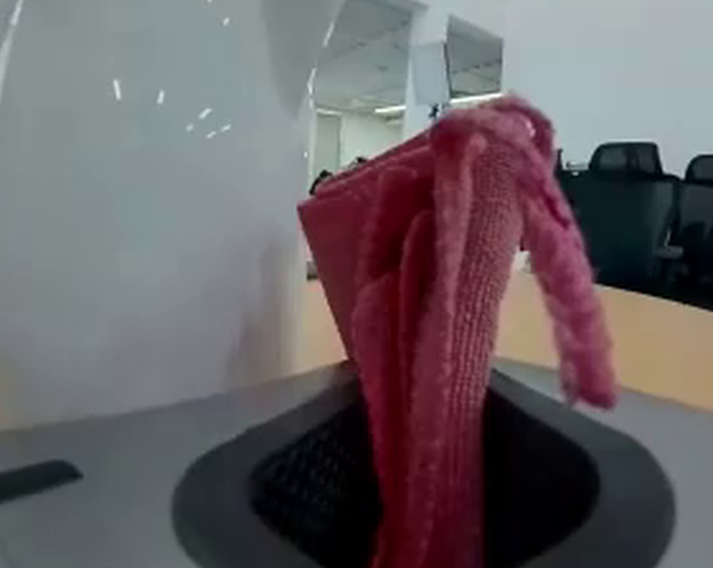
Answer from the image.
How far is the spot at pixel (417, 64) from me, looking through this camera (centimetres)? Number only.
217.5
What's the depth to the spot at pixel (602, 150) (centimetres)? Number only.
146.8
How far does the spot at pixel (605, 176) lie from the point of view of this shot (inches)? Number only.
58.6
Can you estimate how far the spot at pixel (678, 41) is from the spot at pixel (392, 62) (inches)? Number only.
145.8
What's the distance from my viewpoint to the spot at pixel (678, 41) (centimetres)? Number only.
165.0
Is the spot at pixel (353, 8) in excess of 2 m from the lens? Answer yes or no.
yes
